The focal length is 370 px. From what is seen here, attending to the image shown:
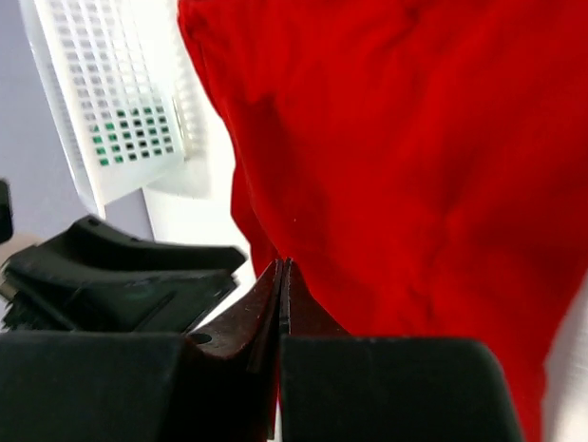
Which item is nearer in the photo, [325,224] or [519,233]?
[519,233]

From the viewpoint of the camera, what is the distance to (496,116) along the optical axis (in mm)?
117

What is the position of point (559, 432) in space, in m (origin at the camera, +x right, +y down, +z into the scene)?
(0.101, 0.081, 0.139)

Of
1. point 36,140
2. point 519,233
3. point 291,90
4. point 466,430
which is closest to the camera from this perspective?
point 466,430

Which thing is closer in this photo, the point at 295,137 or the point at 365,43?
the point at 365,43

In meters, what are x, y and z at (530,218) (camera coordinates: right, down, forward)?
(0.076, -0.001, 0.119)

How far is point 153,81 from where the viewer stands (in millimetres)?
381

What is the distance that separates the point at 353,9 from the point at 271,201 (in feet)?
0.356

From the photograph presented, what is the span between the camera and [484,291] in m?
0.142

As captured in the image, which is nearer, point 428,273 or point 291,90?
point 428,273

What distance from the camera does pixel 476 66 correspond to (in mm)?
117

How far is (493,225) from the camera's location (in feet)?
0.428

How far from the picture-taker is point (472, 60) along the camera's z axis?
0.386 feet

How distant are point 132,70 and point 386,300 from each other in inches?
12.99

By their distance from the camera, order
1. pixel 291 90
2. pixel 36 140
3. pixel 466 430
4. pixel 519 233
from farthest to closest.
1. pixel 36 140
2. pixel 291 90
3. pixel 519 233
4. pixel 466 430

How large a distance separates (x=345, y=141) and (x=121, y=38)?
29.2 centimetres

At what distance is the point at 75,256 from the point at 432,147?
24.2 cm

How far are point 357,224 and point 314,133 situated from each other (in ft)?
0.180

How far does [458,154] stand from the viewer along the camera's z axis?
0.133 m

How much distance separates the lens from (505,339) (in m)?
0.141

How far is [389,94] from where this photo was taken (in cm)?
15.2

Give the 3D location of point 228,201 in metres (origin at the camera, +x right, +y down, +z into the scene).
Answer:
(-0.062, -0.019, 0.353)

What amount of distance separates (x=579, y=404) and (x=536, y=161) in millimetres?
90
